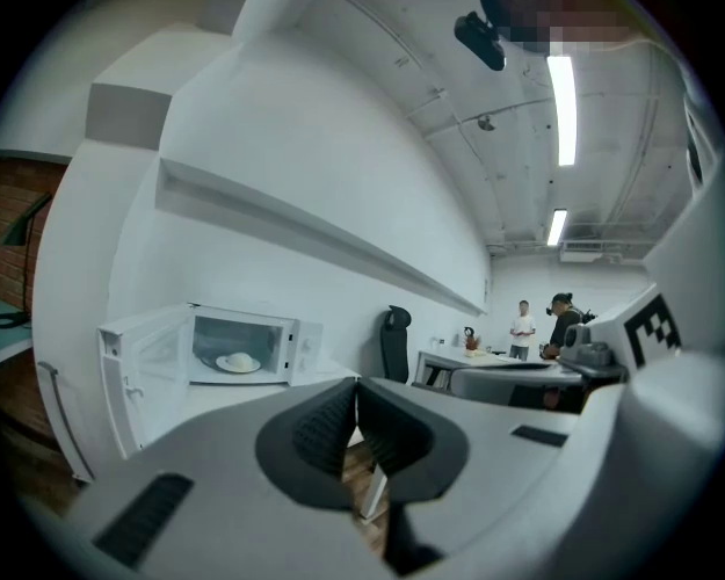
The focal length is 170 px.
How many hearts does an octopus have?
An octopus has three hearts.

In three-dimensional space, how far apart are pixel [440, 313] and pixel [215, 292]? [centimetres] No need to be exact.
219 cm

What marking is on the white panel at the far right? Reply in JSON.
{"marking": "black and white square fiducial tag"}

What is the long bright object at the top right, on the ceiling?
It is a ceiling light.

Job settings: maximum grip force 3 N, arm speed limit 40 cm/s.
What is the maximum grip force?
The maximum grip force is 3 N.

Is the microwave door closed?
No, it's open.

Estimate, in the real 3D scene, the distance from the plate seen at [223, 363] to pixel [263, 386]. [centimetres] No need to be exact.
16 cm

